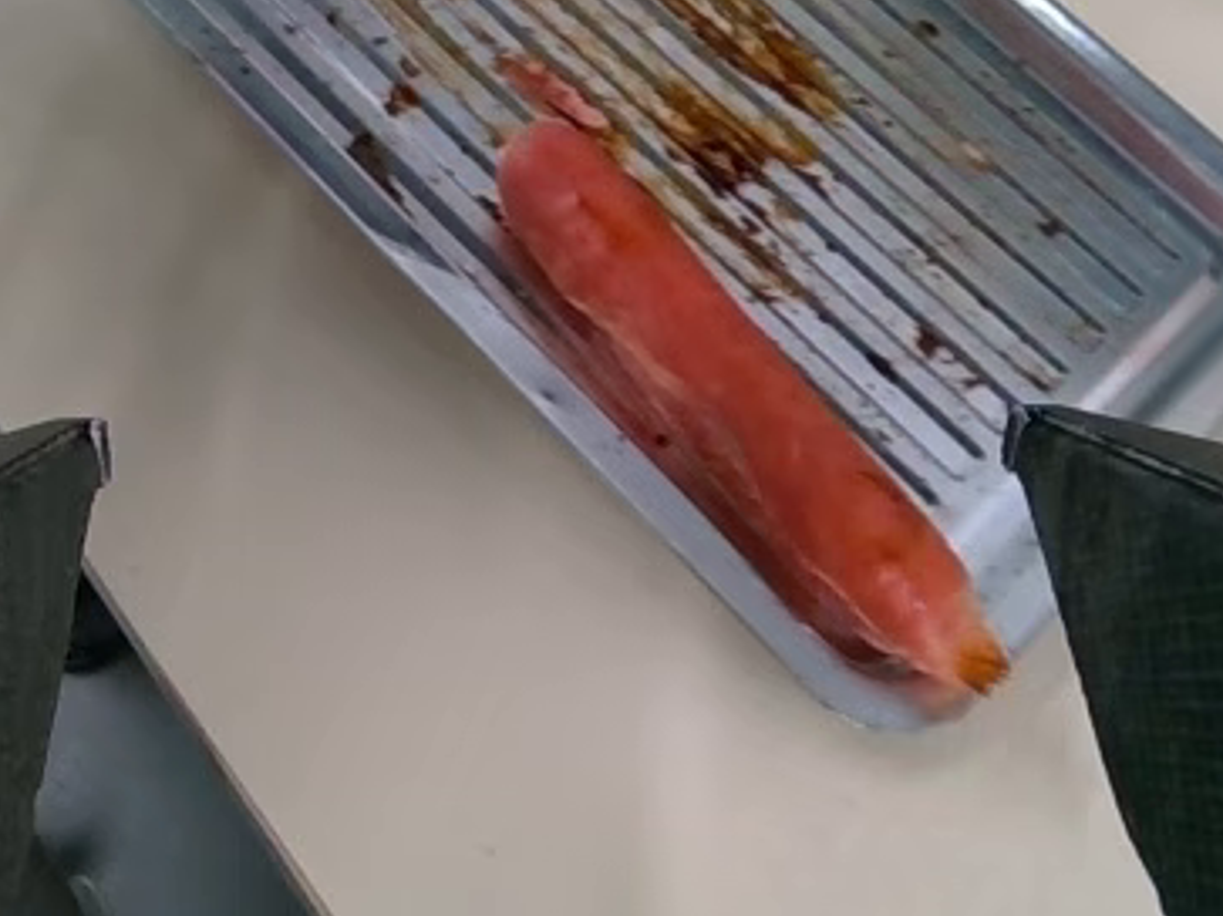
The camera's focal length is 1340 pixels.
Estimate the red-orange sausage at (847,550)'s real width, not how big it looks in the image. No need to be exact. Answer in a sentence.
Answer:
It's about 25 mm across.
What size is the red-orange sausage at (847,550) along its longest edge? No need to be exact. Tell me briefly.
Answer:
Probably 115 mm.
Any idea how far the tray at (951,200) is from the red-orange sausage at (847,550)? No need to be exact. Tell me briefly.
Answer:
85 mm or so.
